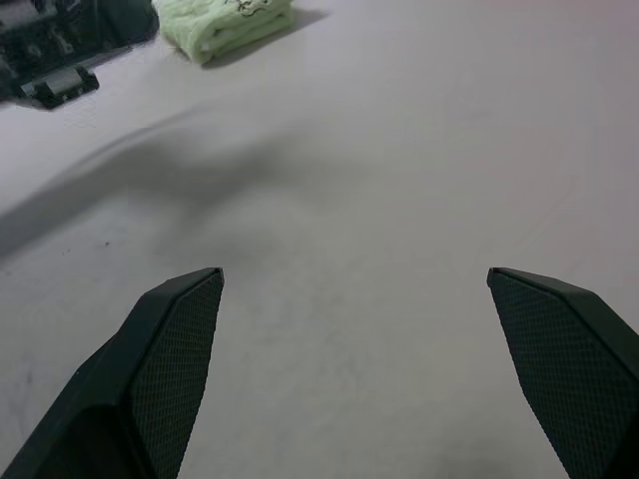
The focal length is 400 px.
Compute the depth of the spot at x=358, y=291 in camera coordinates. Give it in centimetres. 19.9 centimetres
Which sits closer to the camera, the spot at x=323, y=257 or the spot at x=187, y=278, in this frame? the spot at x=187, y=278
How far is the spot at x=346, y=328 from where the picture was taken (centimetres)? 18.7 centimetres
Tell me the distance from the viewpoint to the spot at x=122, y=457. Give it in centimetres. 5.9 centimetres
Range to the spot at x=115, y=141 (centimetres)? 36.0 centimetres
Not the pixel distance, the real one: how far is the spot at x=115, y=141 from the spot at x=187, y=278 (centimetres)? 32.9 centimetres
Depth to the spot at x=68, y=77, please. Give it in centimetres. 22.7 centimetres
